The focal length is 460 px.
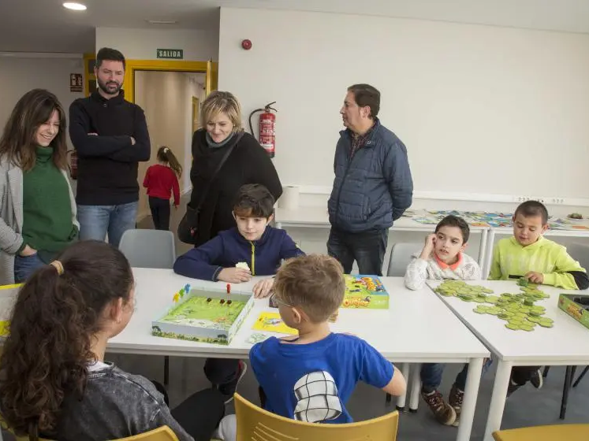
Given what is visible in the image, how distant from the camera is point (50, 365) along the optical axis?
3.03 feet

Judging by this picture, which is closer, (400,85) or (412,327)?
(412,327)

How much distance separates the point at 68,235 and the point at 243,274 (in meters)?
0.87

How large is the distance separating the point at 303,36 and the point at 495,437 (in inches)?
147

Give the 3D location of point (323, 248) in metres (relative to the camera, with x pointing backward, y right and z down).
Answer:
(-4.72, 0.30, 0.29)

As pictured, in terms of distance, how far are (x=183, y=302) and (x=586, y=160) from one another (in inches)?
180

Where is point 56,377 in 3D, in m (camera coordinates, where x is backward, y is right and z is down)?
(-0.93, -0.49, 0.32)

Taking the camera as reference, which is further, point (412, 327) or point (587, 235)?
point (587, 235)

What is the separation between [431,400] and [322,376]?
1339mm

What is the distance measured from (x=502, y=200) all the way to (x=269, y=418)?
14.0ft

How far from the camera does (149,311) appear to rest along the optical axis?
5.76 ft

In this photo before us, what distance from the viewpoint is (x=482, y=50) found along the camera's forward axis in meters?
4.47

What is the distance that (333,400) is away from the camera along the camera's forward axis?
1.22 metres

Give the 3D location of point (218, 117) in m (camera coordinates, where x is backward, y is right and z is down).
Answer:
(-2.26, -0.37, -0.51)

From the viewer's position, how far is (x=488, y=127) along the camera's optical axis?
4605 mm

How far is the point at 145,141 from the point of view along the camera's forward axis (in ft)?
9.40

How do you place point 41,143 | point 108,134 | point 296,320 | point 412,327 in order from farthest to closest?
point 108,134 → point 41,143 → point 412,327 → point 296,320

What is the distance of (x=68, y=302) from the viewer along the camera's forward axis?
942 millimetres

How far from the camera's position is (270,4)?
4.07m

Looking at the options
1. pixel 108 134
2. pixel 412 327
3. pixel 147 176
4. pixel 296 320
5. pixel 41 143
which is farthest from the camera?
pixel 147 176

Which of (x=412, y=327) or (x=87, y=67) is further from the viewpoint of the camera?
(x=87, y=67)

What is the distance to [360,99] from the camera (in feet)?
8.59

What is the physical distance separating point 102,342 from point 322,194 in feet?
11.7
